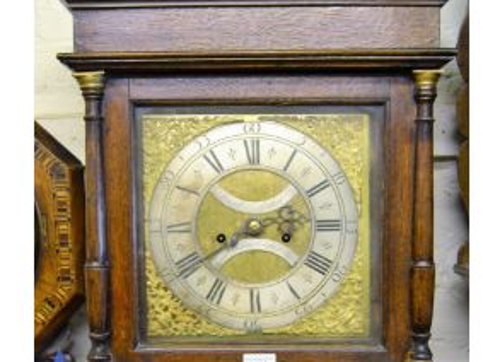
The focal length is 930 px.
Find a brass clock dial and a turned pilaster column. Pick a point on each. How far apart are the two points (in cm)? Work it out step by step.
Brass clock dial: at (253, 226), depth ≈ 118.9 cm
Turned pilaster column: at (94, 233), depth ≈ 118.1 cm
Difference in the image plane ≈ 20.3 cm
Depth difference = 118.9 - 118.1 = 0.8 cm
Distance = √(difference in the image plane² + depth difference²) = √(20.3² + 0.8²) = 20.3 cm
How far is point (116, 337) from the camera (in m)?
1.19
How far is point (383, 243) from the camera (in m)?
1.19
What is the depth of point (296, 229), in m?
1.19
